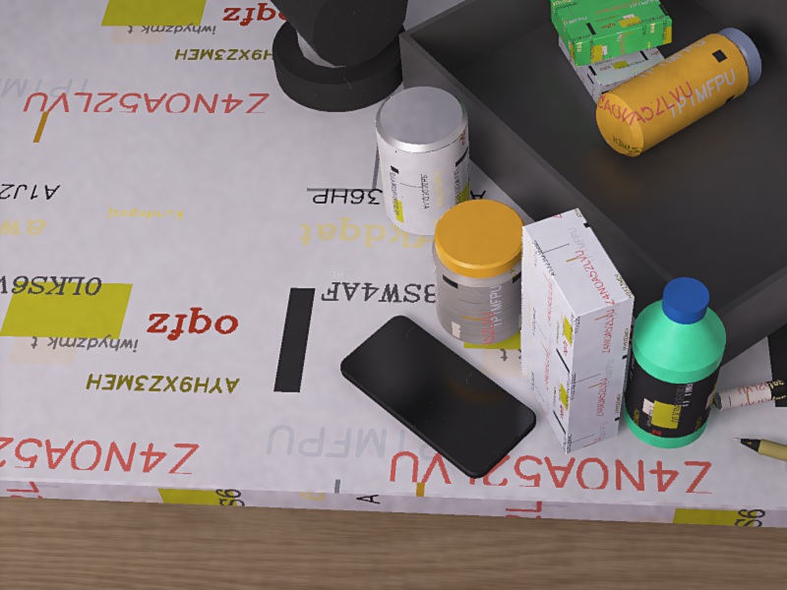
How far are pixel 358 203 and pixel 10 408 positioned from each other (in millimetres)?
339

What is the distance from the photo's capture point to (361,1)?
1.117m

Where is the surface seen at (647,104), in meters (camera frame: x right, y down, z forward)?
(0.215, -0.161, 1.094)

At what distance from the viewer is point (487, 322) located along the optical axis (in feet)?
3.270

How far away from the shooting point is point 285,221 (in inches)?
44.19

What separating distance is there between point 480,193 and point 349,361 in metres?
0.209

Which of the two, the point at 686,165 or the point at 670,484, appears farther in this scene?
the point at 686,165

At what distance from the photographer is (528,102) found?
3.890 ft

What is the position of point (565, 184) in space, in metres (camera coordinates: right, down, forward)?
(0.136, -0.088, 1.025)

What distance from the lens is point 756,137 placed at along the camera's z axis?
113.9cm

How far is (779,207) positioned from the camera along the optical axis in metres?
1.088

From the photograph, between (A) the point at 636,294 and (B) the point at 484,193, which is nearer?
(A) the point at 636,294

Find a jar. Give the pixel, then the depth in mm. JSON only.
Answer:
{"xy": [478, 271], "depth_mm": 952}

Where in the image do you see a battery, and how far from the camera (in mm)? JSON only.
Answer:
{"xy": [750, 394], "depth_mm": 966}

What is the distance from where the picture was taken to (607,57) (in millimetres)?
1161

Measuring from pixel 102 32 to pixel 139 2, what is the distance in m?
0.054

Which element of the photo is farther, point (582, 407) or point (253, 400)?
point (253, 400)

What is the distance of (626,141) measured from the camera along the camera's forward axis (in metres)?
1.110

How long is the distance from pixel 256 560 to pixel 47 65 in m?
0.787
